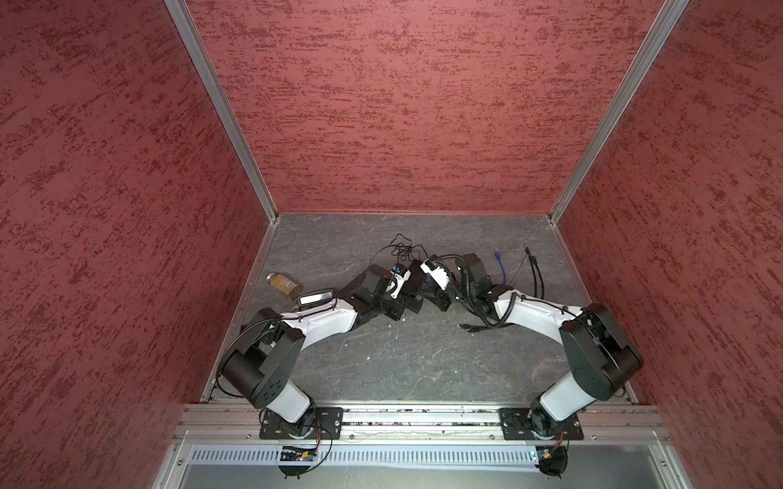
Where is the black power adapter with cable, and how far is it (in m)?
(402, 245), 1.131 m
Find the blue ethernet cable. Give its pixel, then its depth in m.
(496, 252), 1.114 m
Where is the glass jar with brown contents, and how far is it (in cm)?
(280, 283), 96.4 cm
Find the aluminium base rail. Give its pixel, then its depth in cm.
(363, 425), 76.5 cm
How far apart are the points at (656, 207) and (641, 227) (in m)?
0.07
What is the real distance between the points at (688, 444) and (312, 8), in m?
1.38
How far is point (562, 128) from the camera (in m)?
0.98
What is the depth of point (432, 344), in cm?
89.4
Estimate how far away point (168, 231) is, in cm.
71.4
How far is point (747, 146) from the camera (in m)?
0.58
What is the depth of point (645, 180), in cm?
82.1
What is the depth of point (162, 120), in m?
0.70
